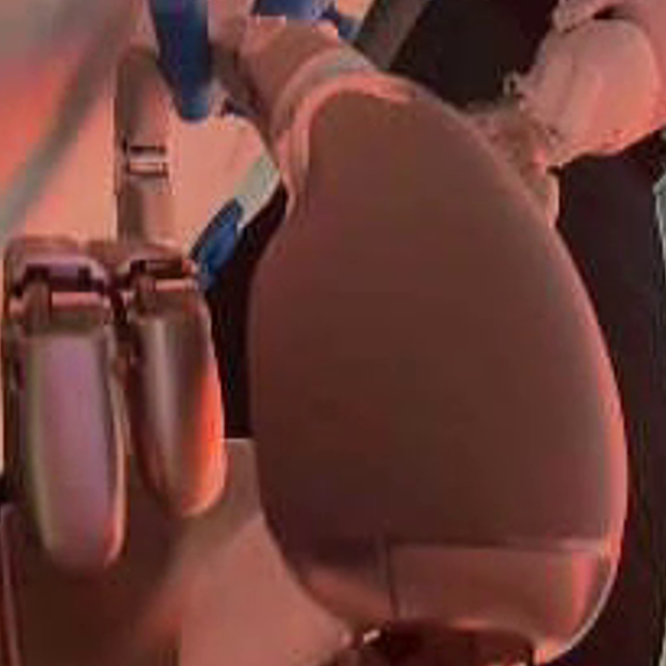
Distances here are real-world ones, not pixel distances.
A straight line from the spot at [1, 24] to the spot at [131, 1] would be 0.042 meters long.
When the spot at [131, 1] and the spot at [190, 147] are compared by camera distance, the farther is the spot at [190, 147].
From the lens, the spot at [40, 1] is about 0.070 meters away.
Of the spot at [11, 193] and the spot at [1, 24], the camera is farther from the spot at [11, 193].
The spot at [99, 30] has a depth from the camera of 0.093 meters.
